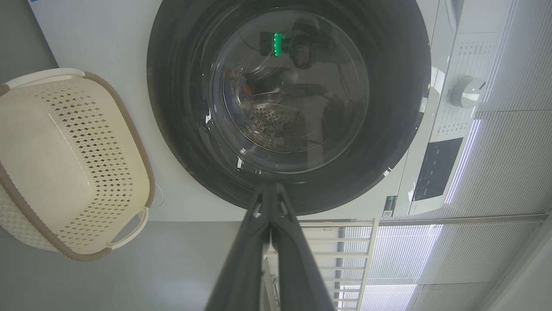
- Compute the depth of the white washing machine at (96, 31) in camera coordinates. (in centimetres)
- 35.5 centimetres.
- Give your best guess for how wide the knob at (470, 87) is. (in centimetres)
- 5.2 centimetres.
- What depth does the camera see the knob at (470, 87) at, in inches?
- 14.3 inches.
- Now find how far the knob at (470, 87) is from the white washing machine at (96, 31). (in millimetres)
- 681 millimetres.
